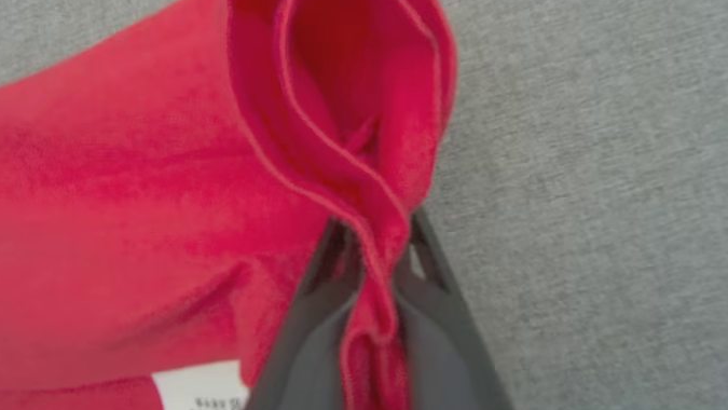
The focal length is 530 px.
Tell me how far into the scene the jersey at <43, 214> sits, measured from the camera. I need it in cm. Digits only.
14.5
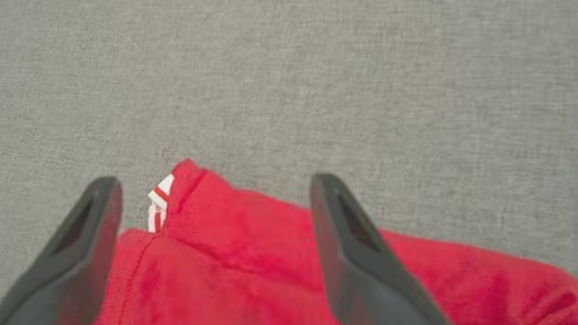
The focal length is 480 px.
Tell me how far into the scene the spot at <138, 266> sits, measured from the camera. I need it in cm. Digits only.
21.6
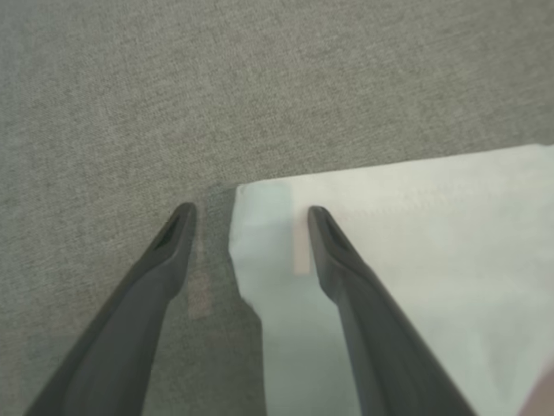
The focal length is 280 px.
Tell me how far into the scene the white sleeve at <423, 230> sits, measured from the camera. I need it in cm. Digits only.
10.7
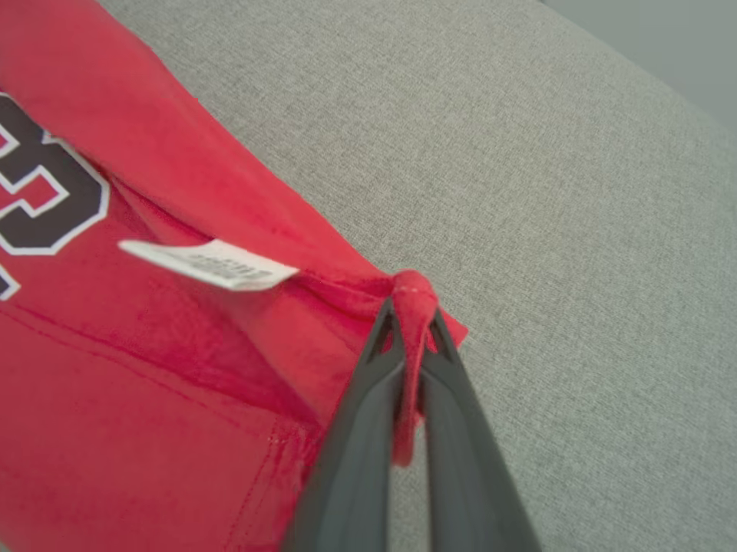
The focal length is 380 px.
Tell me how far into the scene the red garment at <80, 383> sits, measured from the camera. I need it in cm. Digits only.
13.3
